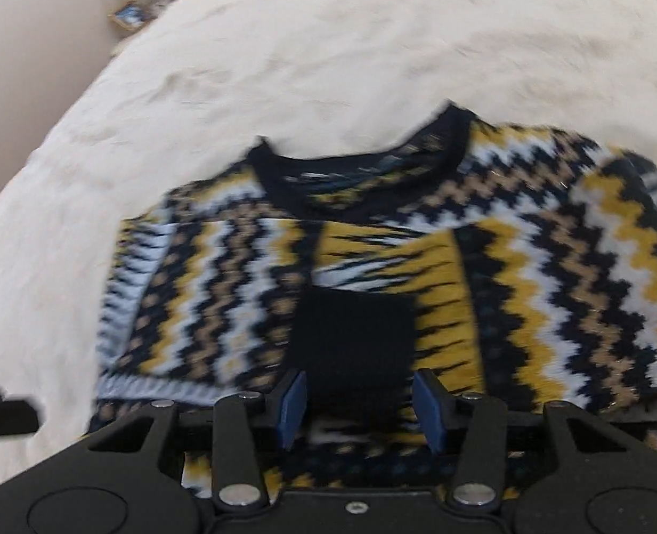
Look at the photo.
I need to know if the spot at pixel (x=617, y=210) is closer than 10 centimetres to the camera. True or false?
False
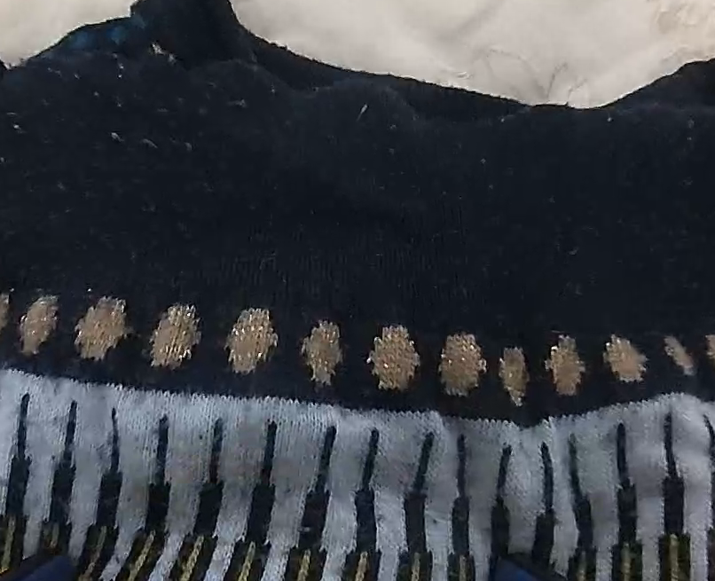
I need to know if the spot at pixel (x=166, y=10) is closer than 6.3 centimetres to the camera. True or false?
False
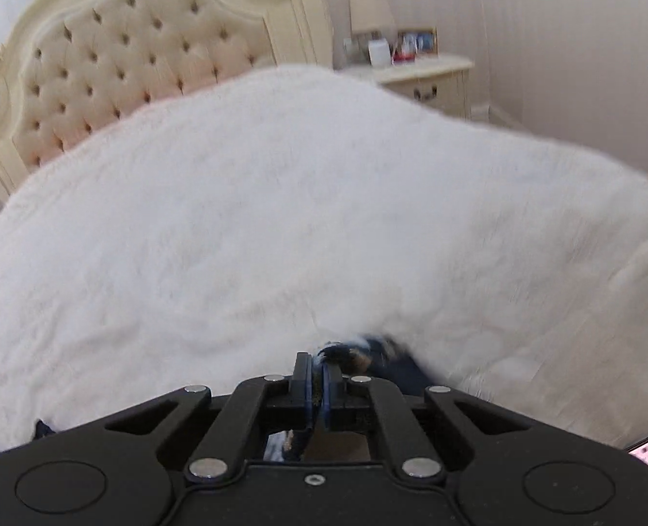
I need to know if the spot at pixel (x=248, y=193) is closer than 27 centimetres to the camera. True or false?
False
